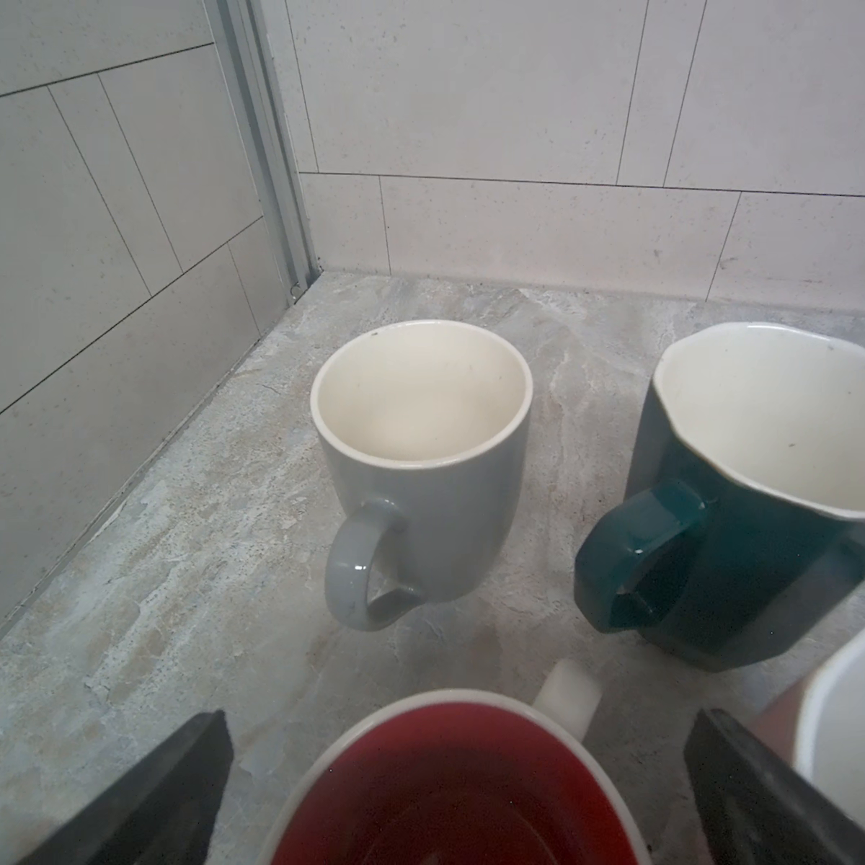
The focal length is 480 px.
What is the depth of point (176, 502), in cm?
27.9
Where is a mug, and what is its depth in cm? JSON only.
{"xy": [803, 455], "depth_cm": 17.8}
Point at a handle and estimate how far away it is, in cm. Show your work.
Position in the image: (630, 569)
Endpoints: (594, 626), (687, 484)
Apparent size = sqrt((687 - 594)**2 + (626 - 484)**2) = 170 px
Physical size ~ 4.8 cm
Distance from the camera = focal length * physical size / apparent size = 480 * 4.8 / 170 = 13.6 cm
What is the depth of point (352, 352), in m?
0.193
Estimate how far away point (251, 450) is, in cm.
30.5
